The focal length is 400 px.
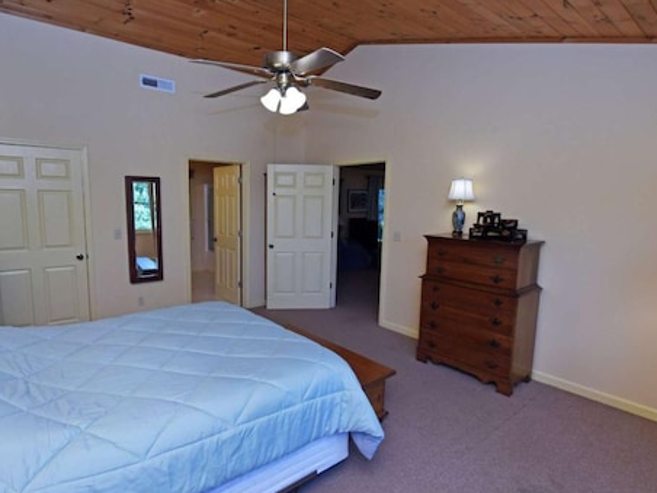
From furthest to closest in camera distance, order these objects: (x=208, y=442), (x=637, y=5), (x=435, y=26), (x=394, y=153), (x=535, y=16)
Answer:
1. (x=394, y=153)
2. (x=435, y=26)
3. (x=535, y=16)
4. (x=637, y=5)
5. (x=208, y=442)

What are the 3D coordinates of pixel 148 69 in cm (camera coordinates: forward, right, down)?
(437, -201, -196)

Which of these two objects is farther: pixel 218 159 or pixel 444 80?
pixel 218 159

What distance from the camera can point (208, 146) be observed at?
4.94 meters

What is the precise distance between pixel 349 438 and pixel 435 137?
3034 millimetres

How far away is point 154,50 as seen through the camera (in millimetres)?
4373

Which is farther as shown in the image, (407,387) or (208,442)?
(407,387)

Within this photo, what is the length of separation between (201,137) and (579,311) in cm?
429

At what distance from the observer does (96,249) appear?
14.0 feet

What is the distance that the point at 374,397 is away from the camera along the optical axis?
8.67 ft

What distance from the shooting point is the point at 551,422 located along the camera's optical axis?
2966 millimetres

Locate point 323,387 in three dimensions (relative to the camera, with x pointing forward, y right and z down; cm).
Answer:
(205, -3, 72)

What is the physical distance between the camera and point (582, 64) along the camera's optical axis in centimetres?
323

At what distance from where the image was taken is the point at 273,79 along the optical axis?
2.36 metres

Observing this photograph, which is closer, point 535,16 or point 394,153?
point 535,16

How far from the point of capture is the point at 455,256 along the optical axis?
3607mm

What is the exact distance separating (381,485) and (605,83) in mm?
3184

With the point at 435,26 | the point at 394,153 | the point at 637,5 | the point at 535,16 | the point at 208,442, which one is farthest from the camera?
the point at 394,153

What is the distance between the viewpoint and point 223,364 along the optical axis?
79.7 inches

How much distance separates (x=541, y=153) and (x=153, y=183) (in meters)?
3.93

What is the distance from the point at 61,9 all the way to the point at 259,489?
165 inches

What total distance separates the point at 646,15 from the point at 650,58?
48 cm

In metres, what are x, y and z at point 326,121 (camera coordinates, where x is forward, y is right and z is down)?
(5.39, -0.05, -1.65)
